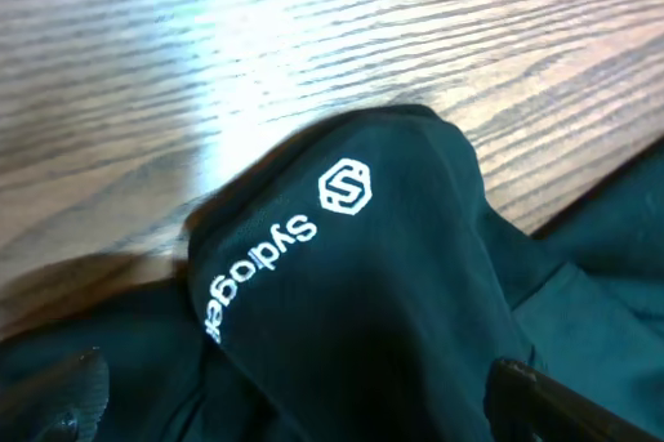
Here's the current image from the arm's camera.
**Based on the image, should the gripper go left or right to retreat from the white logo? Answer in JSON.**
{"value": "left"}

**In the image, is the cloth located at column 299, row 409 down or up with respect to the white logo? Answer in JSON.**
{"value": "down"}

